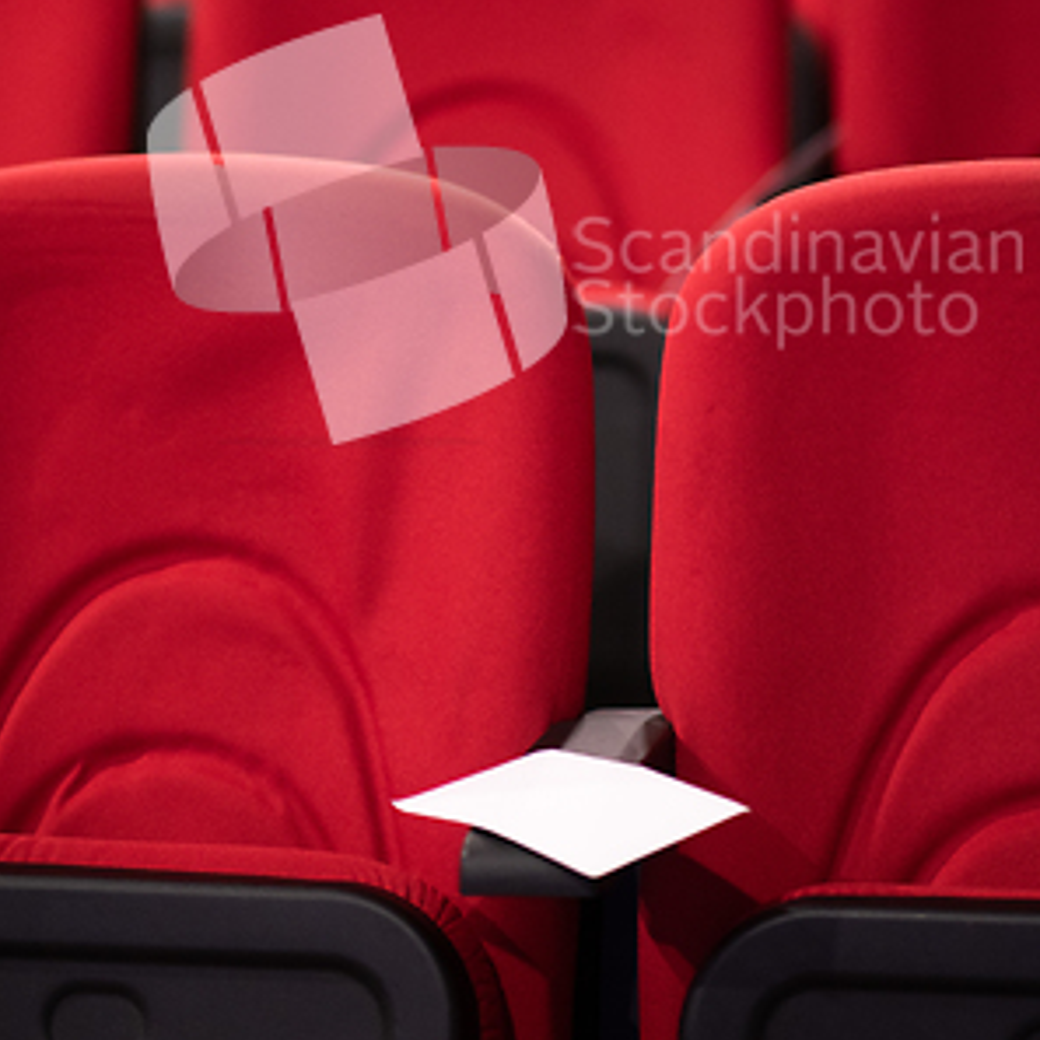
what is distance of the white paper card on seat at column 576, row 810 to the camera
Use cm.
approximately 164.4 centimeters
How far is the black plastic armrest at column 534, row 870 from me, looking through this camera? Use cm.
approximately 158.9 centimeters
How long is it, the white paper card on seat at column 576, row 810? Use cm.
approximately 21.0 centimeters
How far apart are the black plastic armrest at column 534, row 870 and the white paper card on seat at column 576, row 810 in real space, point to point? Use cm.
approximately 6.5 centimeters
